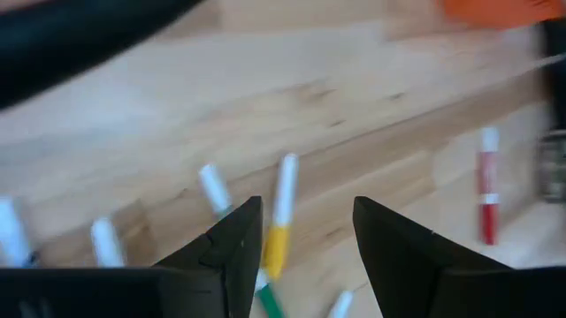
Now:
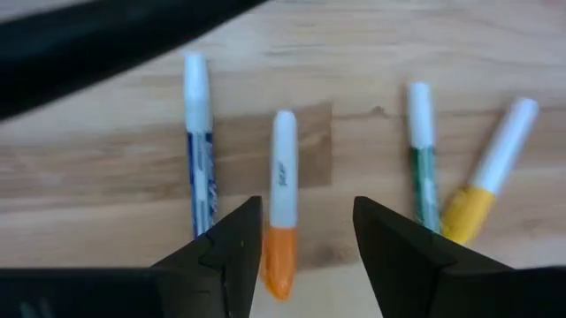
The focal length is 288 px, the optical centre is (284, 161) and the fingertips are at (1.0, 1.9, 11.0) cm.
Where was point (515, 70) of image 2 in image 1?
[275, 137]
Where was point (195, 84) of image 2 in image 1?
[8, 224]
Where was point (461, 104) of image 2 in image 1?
[244, 170]
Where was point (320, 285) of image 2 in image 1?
out of view
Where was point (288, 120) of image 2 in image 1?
[104, 225]
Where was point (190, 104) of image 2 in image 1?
[7, 241]
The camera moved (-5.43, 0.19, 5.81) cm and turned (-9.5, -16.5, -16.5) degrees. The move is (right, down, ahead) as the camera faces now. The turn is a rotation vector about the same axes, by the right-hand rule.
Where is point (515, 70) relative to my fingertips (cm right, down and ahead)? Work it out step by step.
Match in image 1: (275, 137)
Lens distortion: small
Corrected for the turn = (275, 137) rotated by (9.5, 16.5, 16.5) degrees = (375, 97)
Disparity in x = 375 - 515 = -140 px
Pixels from centre = 375 - 284 = 91 px
Depth = (focal length · move right - pixels from centre · move ahead) / disparity = (288 · (-5.43) - 91 · 5.81) / (-140) = (-1563.84 - 528.71) / (-140) = -2092.55 / (-140) = 14.9 cm
Right of the camera ≈ 12.1 cm
Down from the camera ≈ -4.8 cm
Offset = (right, down, depth) - fingertips = (12.1, -4.8, 14.9) - (1.0, 1.9, 11.0) = (11.1, -6.7, 3.9) cm
Between the fingers? no
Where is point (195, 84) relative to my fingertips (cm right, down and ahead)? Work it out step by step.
Match in image 1: (8, 224)
Lens distortion: small
Corrected for the turn = (8, 224) rotated by (9.5, 16.5, 16.5) degrees = (136, 114)
Disparity in x = 136 - 195 = -59 px
Pixels from centre = 136 - 284 = -148 px
Depth = (focal length · move right - pixels from centre · move ahead) / disparity = (288 · (-5.43) - (-148) · 5.81) / (-59) = (-1563.84 - (-859.88)) / (-59) = -703.96 / (-59) = 11.9 cm
Right of the camera = (x - centre x) · depth / focal length = (195 - 284) · 11.9 / 288 = -3.7 cm
Down from the camera = (y - centre y) · depth / focal length = (84 - 161) · 11.9 / 288 = -3.2 cm
Offset = (right, down, depth) - fingertips = (-3.7, -3.2, 11.9) - (1.0, 1.9, 11.0) = (-4.7, -5.1, 0.9) cm
Between the fingers? no
